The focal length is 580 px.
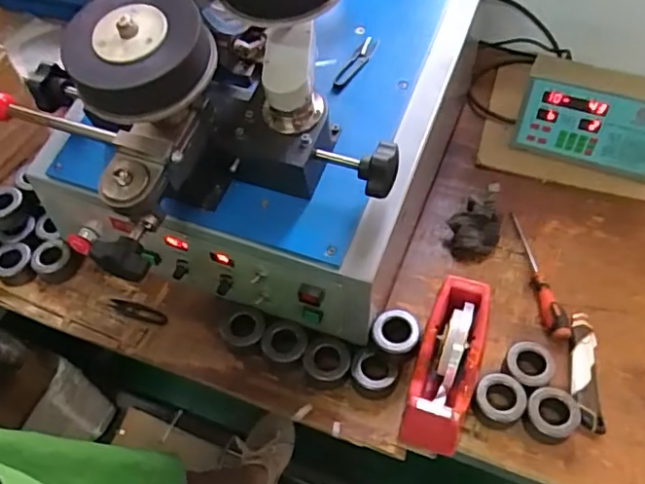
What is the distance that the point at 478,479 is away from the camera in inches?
49.76

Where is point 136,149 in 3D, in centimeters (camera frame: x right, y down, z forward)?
(-19.2, -9.5, 59.6)

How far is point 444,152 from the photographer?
1021mm

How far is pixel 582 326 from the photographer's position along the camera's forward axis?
0.783 metres

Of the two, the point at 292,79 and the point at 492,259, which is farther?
the point at 492,259

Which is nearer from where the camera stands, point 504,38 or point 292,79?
point 292,79

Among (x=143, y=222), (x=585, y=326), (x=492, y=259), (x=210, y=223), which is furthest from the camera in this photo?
(x=492, y=259)

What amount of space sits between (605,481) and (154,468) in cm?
55.7

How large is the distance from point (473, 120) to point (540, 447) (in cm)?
58.5

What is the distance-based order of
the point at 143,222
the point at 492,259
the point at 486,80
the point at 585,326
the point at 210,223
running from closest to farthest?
the point at 143,222 < the point at 210,223 < the point at 585,326 < the point at 492,259 < the point at 486,80

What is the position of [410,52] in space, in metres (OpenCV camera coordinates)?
(0.119, -0.258, 0.793)

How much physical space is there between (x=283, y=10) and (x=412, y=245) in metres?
0.432

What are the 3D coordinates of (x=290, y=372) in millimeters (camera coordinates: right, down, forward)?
(-43, 176, 775)

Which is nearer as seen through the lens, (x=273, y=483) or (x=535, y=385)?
(x=535, y=385)

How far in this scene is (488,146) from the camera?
100.1cm

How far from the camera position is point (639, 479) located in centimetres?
67.4

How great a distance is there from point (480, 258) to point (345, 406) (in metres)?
0.301

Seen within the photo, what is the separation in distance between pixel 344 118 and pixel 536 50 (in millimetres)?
521

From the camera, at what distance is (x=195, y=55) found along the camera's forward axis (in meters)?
0.519

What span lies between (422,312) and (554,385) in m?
0.195

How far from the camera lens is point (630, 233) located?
87.5 centimetres

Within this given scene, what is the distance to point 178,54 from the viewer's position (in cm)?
51.7

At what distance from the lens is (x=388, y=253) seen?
840 millimetres
